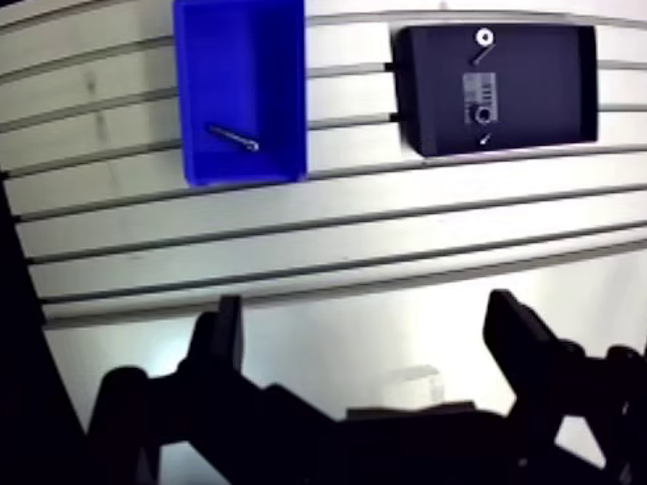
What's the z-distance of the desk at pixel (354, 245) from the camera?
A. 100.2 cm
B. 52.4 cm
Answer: B
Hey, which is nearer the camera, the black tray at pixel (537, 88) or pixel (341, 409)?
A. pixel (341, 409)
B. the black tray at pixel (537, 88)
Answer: B
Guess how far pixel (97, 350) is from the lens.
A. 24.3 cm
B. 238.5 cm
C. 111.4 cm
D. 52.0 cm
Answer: D
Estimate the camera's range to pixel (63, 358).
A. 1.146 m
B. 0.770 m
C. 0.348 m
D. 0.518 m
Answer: D
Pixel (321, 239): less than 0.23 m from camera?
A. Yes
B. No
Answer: B
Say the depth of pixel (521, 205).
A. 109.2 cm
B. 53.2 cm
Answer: B
